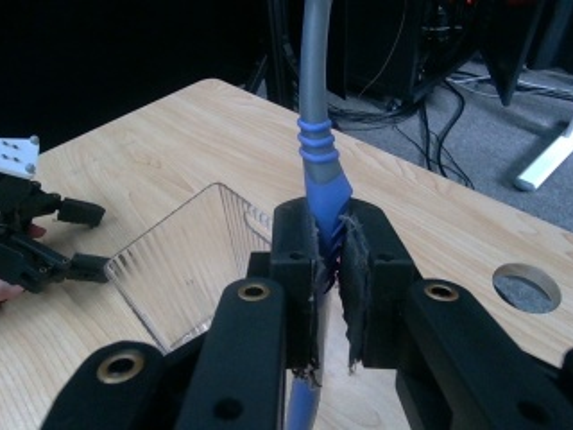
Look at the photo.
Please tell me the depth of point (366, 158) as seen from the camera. ~0.46 metres
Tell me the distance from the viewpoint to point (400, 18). ~1.42 metres
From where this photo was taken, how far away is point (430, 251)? ~0.35 metres
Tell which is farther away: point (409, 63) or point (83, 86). point (409, 63)
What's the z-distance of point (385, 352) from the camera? ~0.08 metres
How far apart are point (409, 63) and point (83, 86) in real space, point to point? ~1.15 metres
